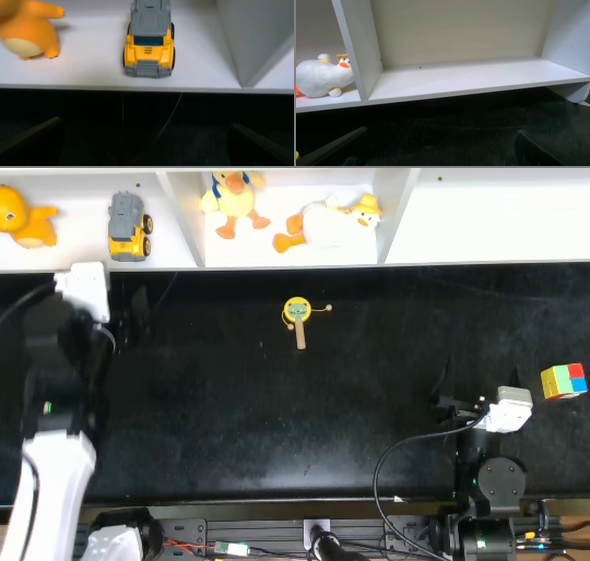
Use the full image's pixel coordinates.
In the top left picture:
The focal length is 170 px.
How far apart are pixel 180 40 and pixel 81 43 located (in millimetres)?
150

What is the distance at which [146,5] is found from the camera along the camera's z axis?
0.188 m

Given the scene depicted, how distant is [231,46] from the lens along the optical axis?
240 mm

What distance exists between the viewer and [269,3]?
16.5 centimetres

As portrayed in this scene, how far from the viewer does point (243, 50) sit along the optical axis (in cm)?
21.1

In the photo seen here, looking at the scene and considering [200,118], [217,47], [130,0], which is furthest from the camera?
[130,0]

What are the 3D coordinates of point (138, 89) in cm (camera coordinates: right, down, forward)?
(-1.1, 0.8, 22.1)

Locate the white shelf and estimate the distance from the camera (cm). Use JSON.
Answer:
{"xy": [93, 74], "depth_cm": 22.5}

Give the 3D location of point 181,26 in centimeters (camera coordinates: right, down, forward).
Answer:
(5.5, -9.1, 27.3)

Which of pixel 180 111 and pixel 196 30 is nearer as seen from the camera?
pixel 196 30

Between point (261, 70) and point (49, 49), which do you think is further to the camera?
point (49, 49)

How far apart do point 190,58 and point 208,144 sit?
0.135m

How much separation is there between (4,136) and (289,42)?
397mm

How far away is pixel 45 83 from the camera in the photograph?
216 mm

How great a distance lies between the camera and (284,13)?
14.8 cm

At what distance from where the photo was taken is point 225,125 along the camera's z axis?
0.282 m

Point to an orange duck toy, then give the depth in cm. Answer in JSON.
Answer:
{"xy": [18, 23], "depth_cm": 18.0}

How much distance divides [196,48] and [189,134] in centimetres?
13.2

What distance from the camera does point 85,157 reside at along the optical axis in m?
0.254
